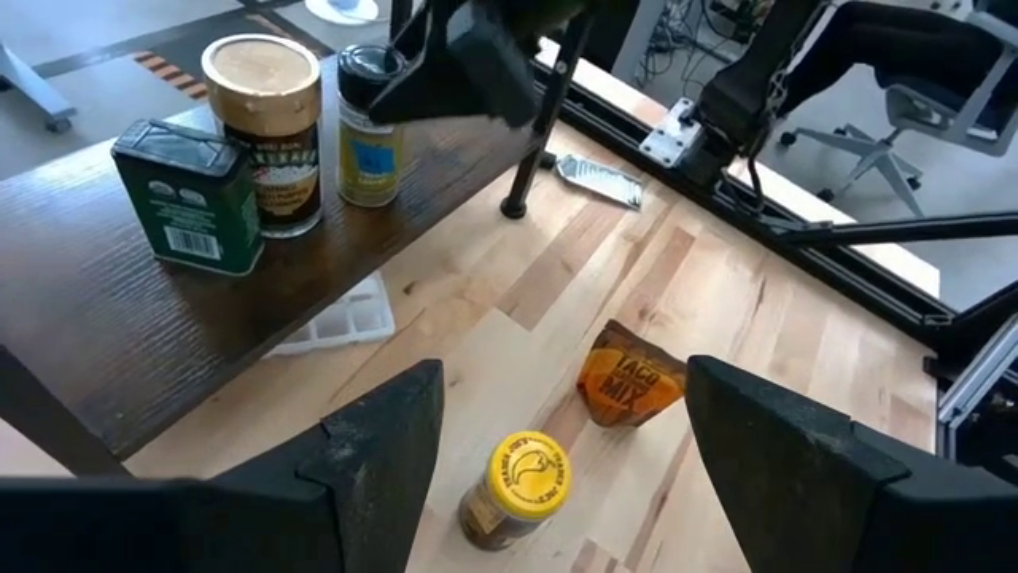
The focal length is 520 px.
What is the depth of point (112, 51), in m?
1.737
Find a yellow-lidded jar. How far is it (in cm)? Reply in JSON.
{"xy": [517, 494], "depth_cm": 29.0}
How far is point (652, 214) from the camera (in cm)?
65.0
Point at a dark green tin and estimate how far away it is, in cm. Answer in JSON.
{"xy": [182, 166], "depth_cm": 26.0}
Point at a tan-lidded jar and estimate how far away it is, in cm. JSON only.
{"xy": [263, 72], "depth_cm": 27.2}
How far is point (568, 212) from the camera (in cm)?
61.0
